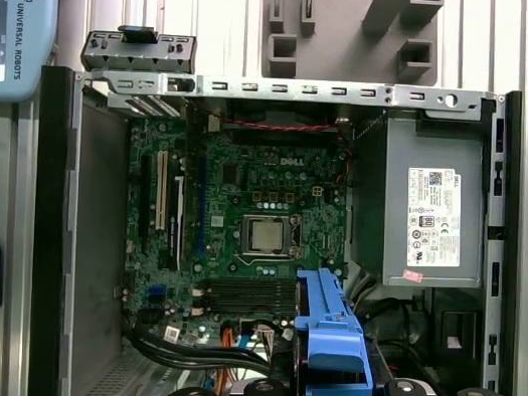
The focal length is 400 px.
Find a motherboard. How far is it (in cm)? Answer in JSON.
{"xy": [230, 213], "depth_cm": 44.3}
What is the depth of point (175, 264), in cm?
37.2
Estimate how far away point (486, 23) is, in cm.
48.3
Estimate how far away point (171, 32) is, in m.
0.46
